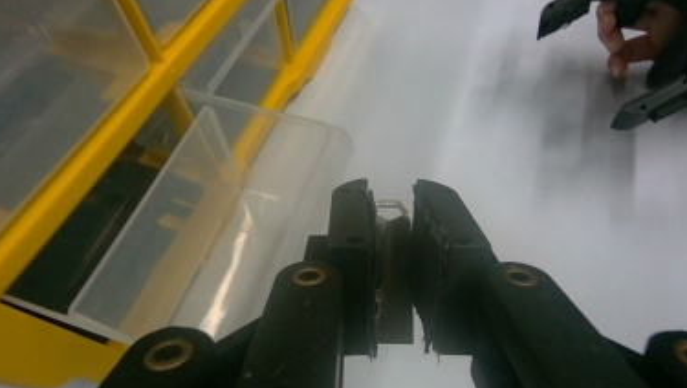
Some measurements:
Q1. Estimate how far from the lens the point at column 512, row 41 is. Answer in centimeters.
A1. approx. 37.8 centimeters

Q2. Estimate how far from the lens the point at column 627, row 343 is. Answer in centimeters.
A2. approx. 22.9 centimeters

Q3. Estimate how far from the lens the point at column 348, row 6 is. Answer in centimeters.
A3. approx. 40.8 centimeters

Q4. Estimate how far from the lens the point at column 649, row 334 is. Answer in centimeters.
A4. approx. 23.1 centimeters

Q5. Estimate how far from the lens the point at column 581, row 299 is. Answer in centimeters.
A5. approx. 24.4 centimeters

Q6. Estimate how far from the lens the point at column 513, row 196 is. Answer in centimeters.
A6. approx. 28.5 centimeters

